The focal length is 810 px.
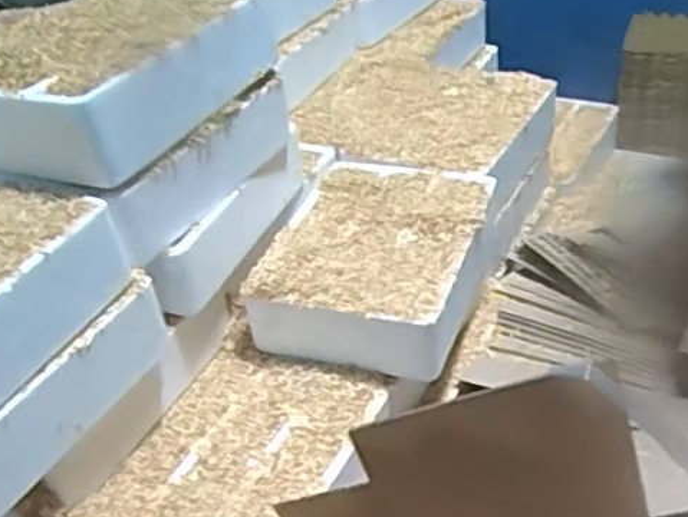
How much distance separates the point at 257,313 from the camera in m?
0.758

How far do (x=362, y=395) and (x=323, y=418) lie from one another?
40mm

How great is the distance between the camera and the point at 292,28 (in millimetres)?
989

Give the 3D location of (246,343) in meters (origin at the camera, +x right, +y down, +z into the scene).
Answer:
(-0.093, 0.082, 0.780)

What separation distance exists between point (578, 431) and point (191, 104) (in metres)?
0.386

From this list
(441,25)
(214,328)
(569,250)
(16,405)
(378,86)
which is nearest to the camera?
(16,405)

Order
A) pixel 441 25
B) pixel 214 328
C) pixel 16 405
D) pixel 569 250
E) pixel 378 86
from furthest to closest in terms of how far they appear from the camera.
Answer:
pixel 441 25 > pixel 378 86 > pixel 569 250 > pixel 214 328 > pixel 16 405

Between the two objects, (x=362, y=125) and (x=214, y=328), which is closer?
(x=214, y=328)

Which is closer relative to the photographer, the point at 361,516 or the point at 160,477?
the point at 361,516

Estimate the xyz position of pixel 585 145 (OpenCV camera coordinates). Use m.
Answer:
(0.350, -0.163, 1.167)

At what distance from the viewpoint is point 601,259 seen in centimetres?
90.1

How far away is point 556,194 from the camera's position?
3.633 feet

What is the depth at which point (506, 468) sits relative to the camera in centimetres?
57.3

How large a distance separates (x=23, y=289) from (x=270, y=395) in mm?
262

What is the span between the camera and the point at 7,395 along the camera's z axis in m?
0.545

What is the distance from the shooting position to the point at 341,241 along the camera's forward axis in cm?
77.8

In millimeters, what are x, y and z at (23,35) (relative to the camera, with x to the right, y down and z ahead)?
(-255, -178, 660)

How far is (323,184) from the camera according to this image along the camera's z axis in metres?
0.880

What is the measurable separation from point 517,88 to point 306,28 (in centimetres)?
27.4

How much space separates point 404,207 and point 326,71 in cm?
33.8

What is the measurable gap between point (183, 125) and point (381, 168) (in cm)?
29.3

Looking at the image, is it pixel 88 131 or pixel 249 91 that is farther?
pixel 249 91

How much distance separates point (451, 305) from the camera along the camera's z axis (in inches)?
28.46
